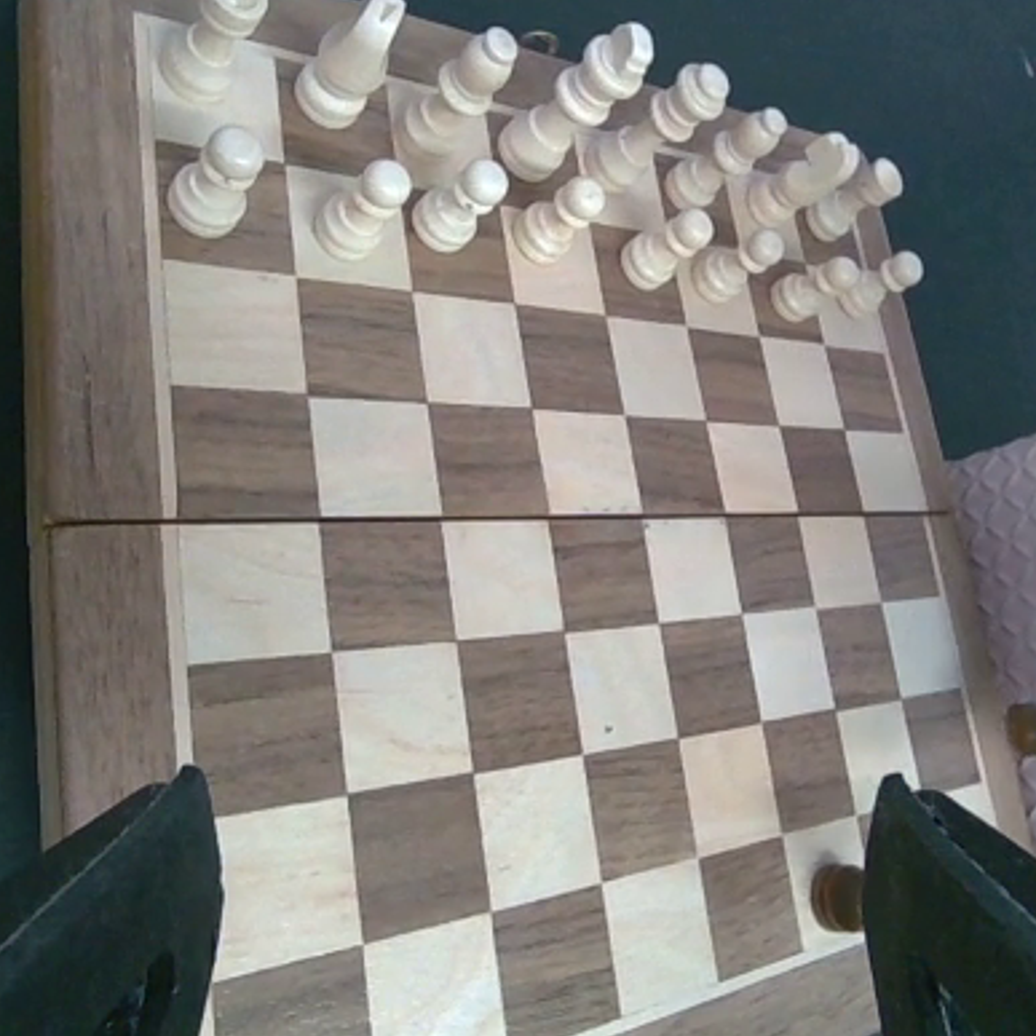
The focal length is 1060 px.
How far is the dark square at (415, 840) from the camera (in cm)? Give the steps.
True size ≈ 2.9 cm
Edge pixels: (406, 784), (429, 924)
Size in the image = √((429 - 406)² + (924 - 784)²) = 142 px
Distance from the camera = focal length × true size / size in the image = 1060 × 2.9 / 142 = 21.6 cm
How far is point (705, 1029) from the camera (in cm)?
25.1
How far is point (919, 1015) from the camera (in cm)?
8.3
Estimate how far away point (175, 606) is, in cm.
20.8
